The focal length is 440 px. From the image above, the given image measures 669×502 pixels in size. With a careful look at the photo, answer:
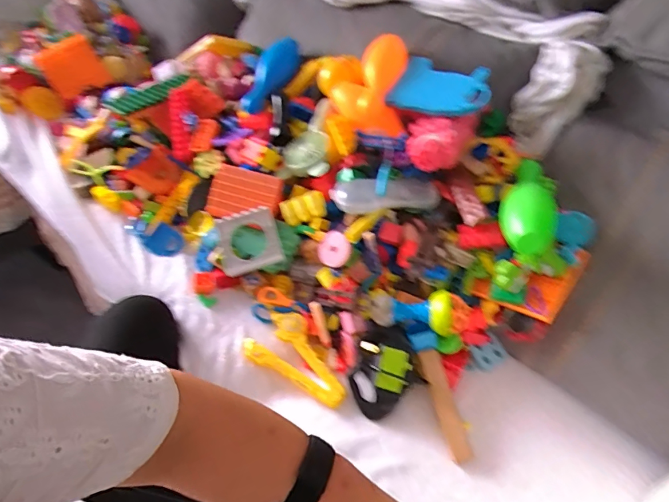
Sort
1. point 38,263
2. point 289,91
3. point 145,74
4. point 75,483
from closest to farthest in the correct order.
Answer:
1. point 75,483
2. point 289,91
3. point 145,74
4. point 38,263

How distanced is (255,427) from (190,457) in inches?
1.80

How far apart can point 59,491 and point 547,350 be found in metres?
0.604

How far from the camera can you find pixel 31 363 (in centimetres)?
22.8

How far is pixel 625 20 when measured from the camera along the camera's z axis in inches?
25.78

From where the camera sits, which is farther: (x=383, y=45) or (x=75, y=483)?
(x=383, y=45)

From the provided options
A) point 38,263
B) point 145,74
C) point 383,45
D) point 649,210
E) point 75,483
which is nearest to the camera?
point 75,483

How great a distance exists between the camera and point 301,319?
0.703m

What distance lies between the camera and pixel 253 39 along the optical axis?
3.258ft

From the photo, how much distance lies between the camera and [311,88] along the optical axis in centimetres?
83.3

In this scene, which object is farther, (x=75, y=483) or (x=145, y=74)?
(x=145, y=74)

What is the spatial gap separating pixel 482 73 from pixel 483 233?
252 millimetres

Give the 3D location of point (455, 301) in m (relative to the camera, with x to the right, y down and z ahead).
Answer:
(0.174, 0.073, 0.625)

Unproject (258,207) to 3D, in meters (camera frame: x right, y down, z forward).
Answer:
(-0.131, -0.075, 0.756)

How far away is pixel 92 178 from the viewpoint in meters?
0.873

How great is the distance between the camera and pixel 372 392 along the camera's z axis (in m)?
0.622

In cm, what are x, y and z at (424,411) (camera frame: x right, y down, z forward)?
(12.7, 22.6, 61.3)

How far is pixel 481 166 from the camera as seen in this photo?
706 millimetres

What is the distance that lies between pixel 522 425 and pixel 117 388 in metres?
0.560

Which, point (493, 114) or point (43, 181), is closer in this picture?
point (493, 114)

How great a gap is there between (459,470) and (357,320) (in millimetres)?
243

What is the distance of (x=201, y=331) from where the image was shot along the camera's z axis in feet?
2.282

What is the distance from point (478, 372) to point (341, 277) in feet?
0.832
